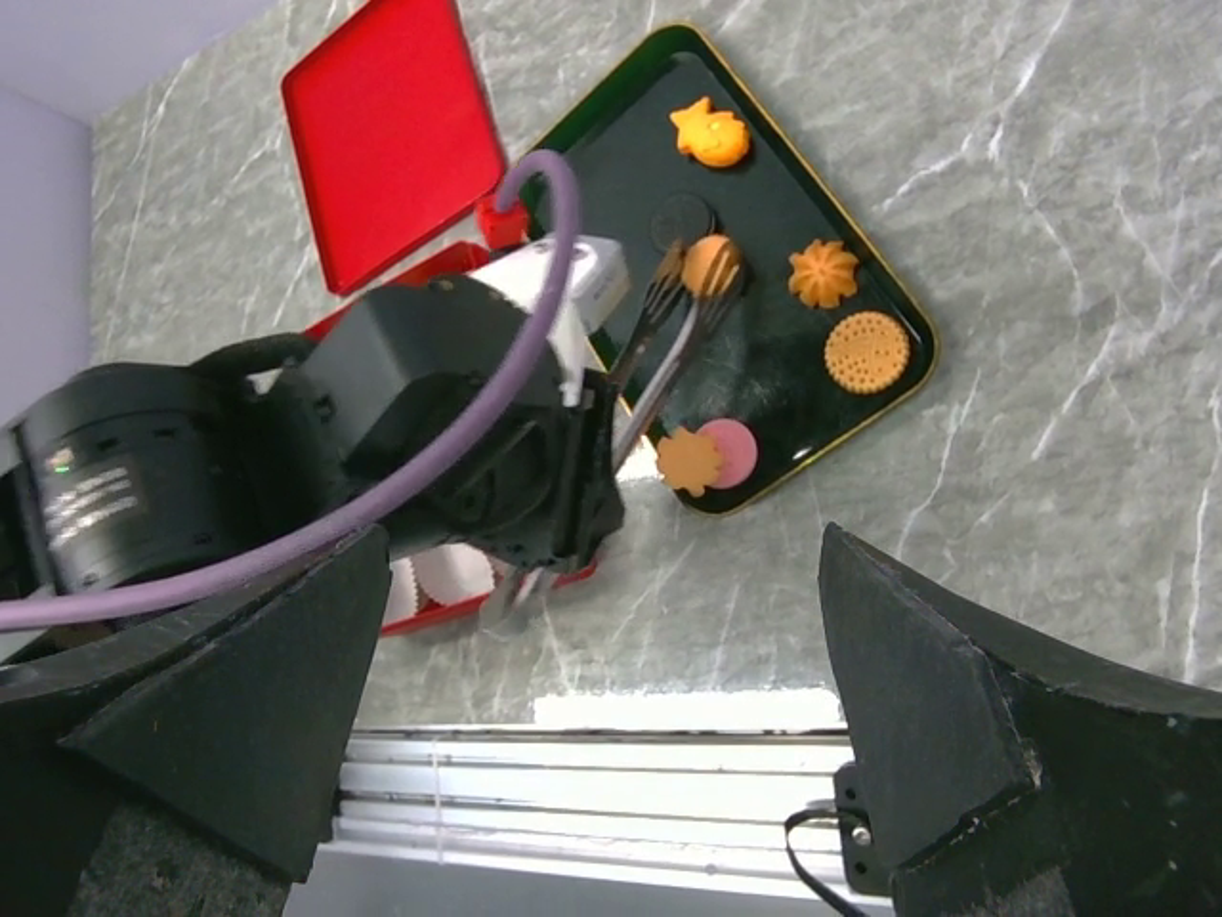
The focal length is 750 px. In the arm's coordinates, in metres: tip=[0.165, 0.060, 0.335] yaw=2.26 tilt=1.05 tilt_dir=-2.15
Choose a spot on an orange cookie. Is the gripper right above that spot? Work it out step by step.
Orange cookie: at (867, 352)
Spot straight below the gripper: (880, 534)
Error right in the image ≈ -0.002 m
Error up in the image ≈ 0.106 m
Image right, in the arm's axes = (cos(yaw), sin(yaw)) = (cos(2.26), sin(2.26)) = (-0.636, 0.772)
Image up, in the arm's axes = (-sin(yaw), cos(yaw)) = (-0.772, -0.636)
Move = error right · image right + error up · image up = -0.002 · (-0.636, 0.772) + 0.106 · (-0.772, -0.636) = (-0.081, -0.069) m
Goal = tip + move = (0.165, 0.060) + (-0.081, -0.069) = (0.084, -0.009) m
Distance to move = √((-0.081)² + (-0.069)²) = 0.106 m
Lined up (within 0.02 m)? 0.106 ≥ 0.02, so no
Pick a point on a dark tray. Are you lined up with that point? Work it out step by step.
Dark tray: at (760, 377)
Spot straight below the gripper: (880, 534)
Error right in the image ≈ -0.069 m
Error up in the image ≈ 0.100 m
Image right, in the arm's axes = (cos(yaw), sin(yaw)) = (cos(2.26), sin(2.26)) = (-0.636, 0.772)
Image up, in the arm's axes = (-sin(yaw), cos(yaw)) = (-0.772, -0.636)
Move = error right · image right + error up · image up = -0.069 · (-0.636, 0.772) + 0.100 · (-0.772, -0.636) = (-0.033, -0.117) m
Goal = tip + move = (0.165, 0.060) + (-0.033, -0.117) = (0.132, -0.057) m
Distance to move = √((-0.033)² + (-0.117)²) = 0.122 m
Lined up (within 0.02 m)? 0.122 ≥ 0.02, so no
